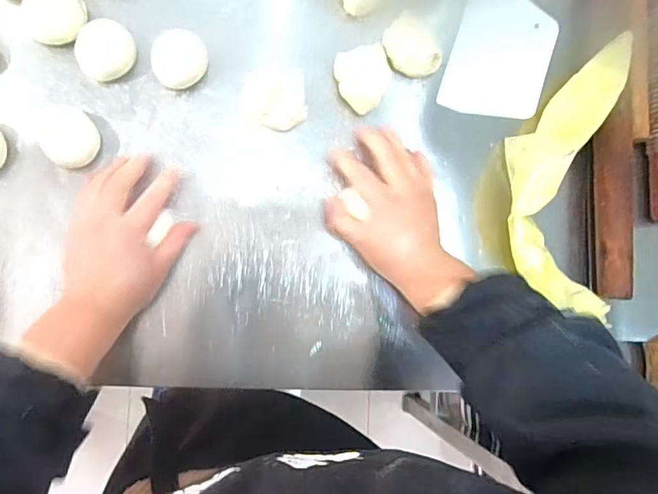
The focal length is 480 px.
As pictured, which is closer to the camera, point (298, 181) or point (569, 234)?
point (298, 181)

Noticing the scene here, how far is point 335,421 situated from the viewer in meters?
0.612

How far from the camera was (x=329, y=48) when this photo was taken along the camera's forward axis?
0.488 metres

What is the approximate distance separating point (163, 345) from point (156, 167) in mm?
163

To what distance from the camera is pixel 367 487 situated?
0.215m

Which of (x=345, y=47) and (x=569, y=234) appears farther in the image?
(x=569, y=234)

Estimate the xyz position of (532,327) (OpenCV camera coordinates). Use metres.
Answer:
(0.142, 0.056, 0.347)

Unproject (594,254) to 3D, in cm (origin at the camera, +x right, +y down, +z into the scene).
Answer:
(27.8, 0.8, 52.4)

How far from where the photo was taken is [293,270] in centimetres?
46.5

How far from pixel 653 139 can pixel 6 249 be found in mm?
652

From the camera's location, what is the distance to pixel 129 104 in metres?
0.448

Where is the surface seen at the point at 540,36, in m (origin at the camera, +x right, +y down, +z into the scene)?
(0.229, -0.228, 0.539)

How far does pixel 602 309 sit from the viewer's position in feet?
1.668

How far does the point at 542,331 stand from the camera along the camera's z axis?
1.127ft

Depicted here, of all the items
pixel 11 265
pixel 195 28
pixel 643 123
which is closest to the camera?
pixel 11 265

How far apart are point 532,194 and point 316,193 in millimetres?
205

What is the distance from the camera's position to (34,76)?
42.8cm

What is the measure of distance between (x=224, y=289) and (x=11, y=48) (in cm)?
29.1

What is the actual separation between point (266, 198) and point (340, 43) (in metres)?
0.176

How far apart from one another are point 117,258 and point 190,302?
0.282ft

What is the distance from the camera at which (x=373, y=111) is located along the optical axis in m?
0.483

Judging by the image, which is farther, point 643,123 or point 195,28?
point 643,123

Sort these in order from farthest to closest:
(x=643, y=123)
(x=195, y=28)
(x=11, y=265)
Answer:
(x=643, y=123) > (x=195, y=28) > (x=11, y=265)
